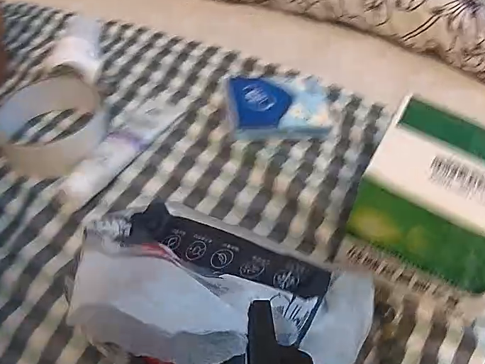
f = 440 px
**Please, the length of the blue tissue packet seen at (265,107)? Roughly is fine.**
approx. 0.07 m

